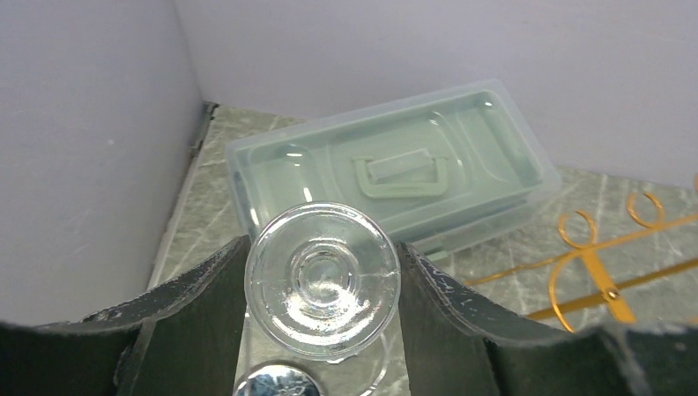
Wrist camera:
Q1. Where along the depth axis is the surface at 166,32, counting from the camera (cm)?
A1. 54.9 cm

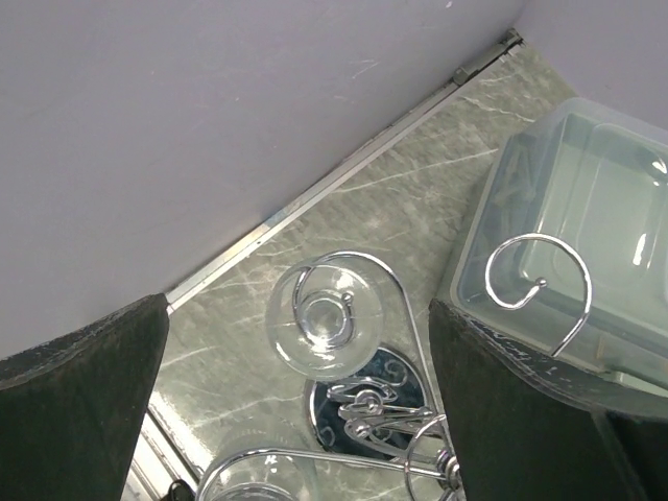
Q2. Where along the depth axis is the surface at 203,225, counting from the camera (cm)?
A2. 46.6 cm

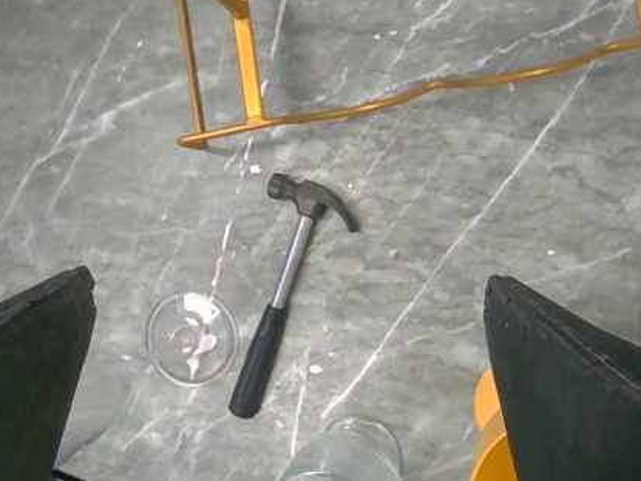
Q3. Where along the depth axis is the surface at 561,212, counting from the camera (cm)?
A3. 42.3 cm

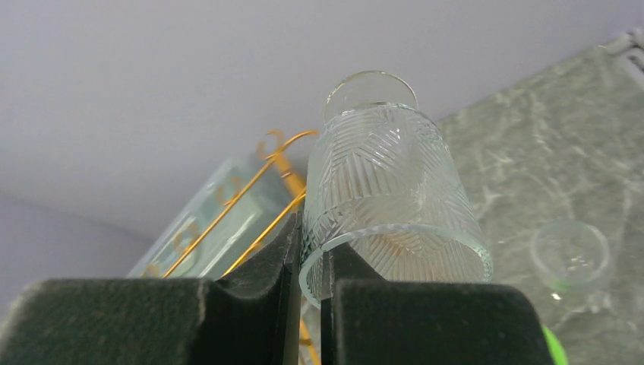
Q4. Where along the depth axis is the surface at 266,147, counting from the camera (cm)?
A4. 69.1 cm

